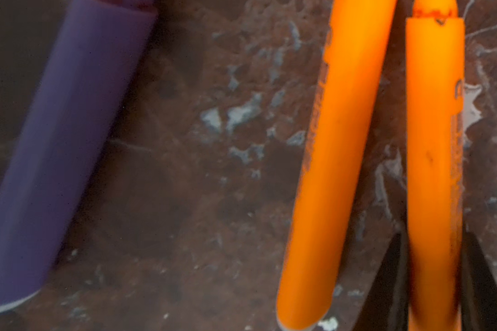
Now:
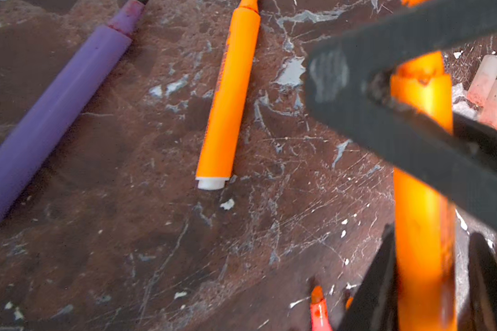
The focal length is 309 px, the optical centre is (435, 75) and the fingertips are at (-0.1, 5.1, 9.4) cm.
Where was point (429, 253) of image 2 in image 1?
out of view
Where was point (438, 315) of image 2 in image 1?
out of view
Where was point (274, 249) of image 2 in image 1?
out of view
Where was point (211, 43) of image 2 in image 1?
[300, 29]
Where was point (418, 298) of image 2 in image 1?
out of view
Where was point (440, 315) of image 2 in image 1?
out of view
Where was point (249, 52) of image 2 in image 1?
[368, 75]
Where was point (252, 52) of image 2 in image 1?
[376, 70]
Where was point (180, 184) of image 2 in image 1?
[260, 280]
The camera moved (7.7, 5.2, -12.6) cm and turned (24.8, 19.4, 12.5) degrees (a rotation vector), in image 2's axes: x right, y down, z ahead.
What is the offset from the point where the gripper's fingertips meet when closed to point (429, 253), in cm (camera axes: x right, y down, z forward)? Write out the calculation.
Same point in image 1: out of view, so can't triangulate
Depth by eye ≈ 7.4 cm
Right of the camera ≈ -0.2 cm
Down from the camera ≈ 4.0 cm
From the fingertips = (right, down, depth) - fingertips = (-0.2, 4.0, 7.4) - (-0.1, 5.1, 9.4) = (-0.1, -1.1, -2.0) cm
Between the fingers? no
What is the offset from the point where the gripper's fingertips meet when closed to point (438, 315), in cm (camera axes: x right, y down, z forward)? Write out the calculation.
Same point in image 1: out of view, so can't triangulate
Depth by eye ≈ 7.5 cm
Right of the camera ≈ 0.1 cm
Down from the camera ≈ 5.5 cm
From the fingertips = (right, down, depth) - fingertips = (0.1, 5.5, 7.5) - (-0.1, 5.1, 9.4) = (0.2, 0.4, -1.9) cm
Between the fingers? yes
